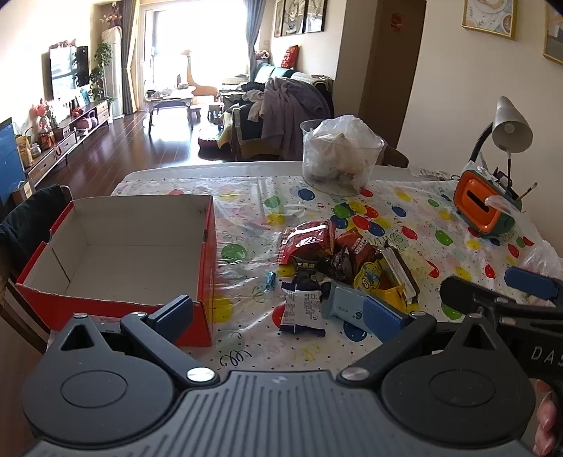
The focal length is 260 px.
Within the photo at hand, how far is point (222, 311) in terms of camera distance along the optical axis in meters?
0.37

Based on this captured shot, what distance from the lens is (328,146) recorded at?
23.43 inches

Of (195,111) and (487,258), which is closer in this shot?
(487,258)

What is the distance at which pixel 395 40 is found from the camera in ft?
5.98

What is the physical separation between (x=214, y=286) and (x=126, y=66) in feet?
16.17

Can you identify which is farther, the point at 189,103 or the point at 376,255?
the point at 189,103

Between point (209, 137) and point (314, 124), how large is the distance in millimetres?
2274

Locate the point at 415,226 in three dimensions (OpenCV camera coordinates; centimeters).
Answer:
(34.4, -2.1, 59.8)

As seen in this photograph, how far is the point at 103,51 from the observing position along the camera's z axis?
2.70 meters

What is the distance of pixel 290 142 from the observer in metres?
2.02

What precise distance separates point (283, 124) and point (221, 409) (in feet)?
6.85

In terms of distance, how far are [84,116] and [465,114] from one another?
13.494ft

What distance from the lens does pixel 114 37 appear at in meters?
2.77

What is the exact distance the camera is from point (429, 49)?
0.94 metres

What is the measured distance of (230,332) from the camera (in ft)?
1.13

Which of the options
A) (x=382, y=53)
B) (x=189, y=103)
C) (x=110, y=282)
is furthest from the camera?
(x=189, y=103)

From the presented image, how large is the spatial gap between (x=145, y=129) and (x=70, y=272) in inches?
145.67

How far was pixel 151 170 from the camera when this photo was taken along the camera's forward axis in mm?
699

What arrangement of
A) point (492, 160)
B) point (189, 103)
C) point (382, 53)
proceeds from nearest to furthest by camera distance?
1. point (492, 160)
2. point (382, 53)
3. point (189, 103)

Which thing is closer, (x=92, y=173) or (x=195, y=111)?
(x=92, y=173)

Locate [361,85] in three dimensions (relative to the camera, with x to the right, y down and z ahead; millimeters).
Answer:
(750, -1350, 2035)

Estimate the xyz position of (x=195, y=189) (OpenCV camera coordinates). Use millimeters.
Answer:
(-205, -111, 629)

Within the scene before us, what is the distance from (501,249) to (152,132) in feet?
12.72
